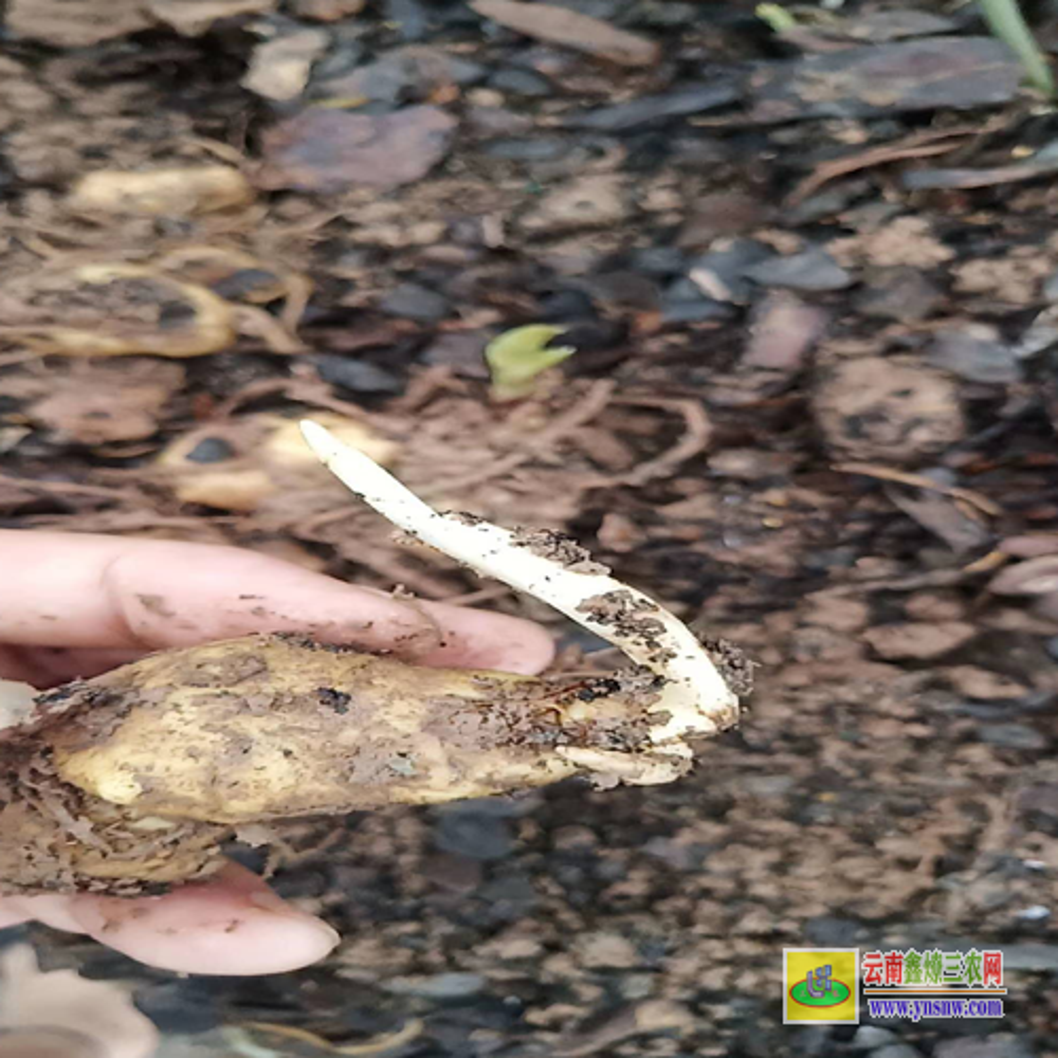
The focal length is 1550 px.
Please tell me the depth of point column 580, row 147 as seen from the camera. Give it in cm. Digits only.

22.2

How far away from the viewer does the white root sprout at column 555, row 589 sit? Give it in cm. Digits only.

20.4

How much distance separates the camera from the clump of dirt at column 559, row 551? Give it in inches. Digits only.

8.0

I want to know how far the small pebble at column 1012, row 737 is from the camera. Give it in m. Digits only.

0.236

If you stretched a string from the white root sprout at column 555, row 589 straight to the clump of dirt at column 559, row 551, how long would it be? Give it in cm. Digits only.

0.5

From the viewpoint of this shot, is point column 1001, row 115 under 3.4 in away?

No

